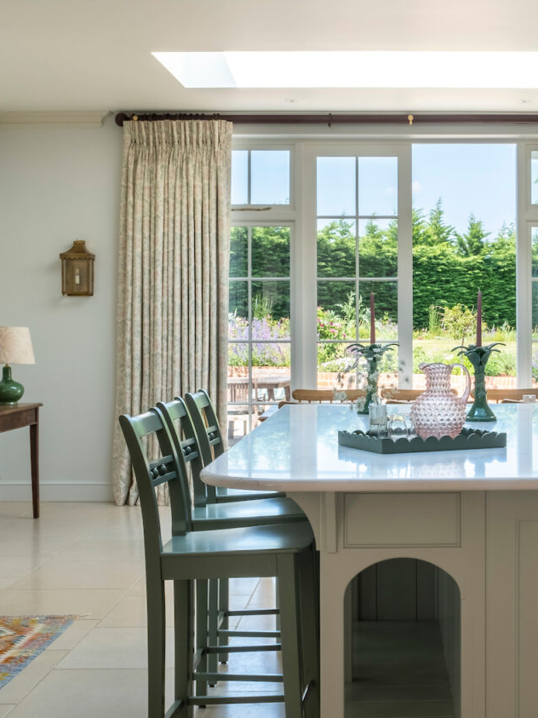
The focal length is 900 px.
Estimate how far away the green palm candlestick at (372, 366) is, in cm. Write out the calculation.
Edge pixels: (368, 345), (368, 414)
True span ≈ 25.5 cm
Span in the image = 414 - 345 = 69 px
Depth = focal length * true span / span in the image = 900 * 25.5 / 69 = 332.6 cm
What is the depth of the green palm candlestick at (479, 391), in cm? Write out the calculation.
Edge pixels: (476, 344), (476, 421)
True span ≈ 27.6 cm
Span in the image = 421 - 344 = 77 px
Depth = focal length * true span / span in the image = 900 * 27.6 / 77 = 322.6 cm
